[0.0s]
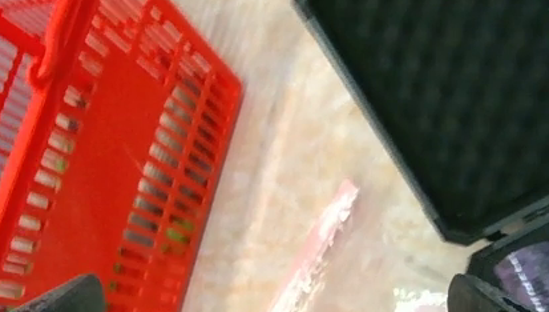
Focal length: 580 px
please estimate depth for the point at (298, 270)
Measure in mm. About 510 mm
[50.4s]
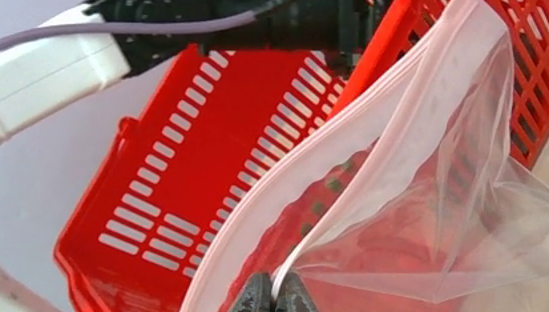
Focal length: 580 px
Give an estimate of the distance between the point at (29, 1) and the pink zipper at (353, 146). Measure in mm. About 676 mm
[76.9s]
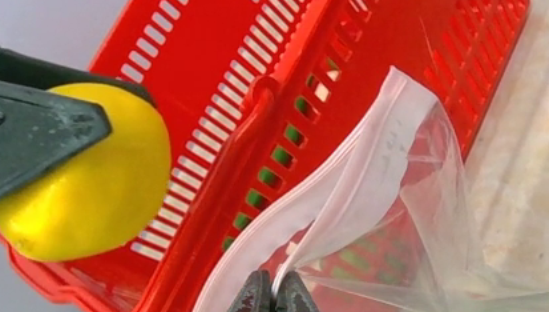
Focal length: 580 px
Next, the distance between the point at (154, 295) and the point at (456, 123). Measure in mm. About 301 mm
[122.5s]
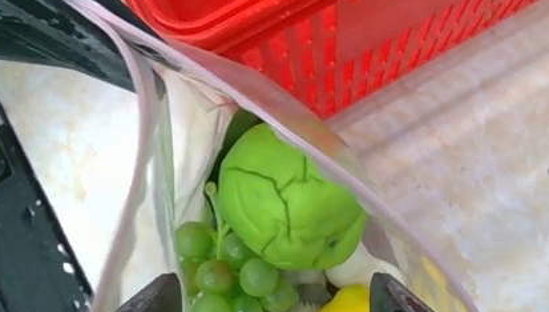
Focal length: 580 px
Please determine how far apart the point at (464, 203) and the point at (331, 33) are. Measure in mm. About 206 mm
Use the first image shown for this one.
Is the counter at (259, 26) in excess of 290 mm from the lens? Yes
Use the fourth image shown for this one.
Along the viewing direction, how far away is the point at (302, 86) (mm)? About 370 mm
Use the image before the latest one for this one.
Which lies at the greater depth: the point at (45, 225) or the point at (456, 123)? The point at (456, 123)
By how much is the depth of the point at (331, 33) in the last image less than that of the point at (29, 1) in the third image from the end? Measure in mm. 409 mm
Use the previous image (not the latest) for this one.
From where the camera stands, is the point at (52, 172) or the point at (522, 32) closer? The point at (52, 172)
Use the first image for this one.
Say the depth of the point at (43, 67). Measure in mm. About 396 mm
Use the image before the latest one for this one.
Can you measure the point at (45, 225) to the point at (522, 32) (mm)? About 472 mm
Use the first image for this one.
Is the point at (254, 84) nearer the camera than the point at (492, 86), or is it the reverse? The point at (492, 86)
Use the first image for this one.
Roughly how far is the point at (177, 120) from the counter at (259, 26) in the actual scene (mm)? About 181 mm
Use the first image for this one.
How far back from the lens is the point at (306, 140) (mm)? About 560 mm
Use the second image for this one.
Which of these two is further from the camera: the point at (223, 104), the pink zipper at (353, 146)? The point at (223, 104)
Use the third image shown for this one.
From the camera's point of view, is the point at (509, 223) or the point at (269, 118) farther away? The point at (509, 223)
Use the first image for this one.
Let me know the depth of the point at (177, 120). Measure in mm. About 534 mm
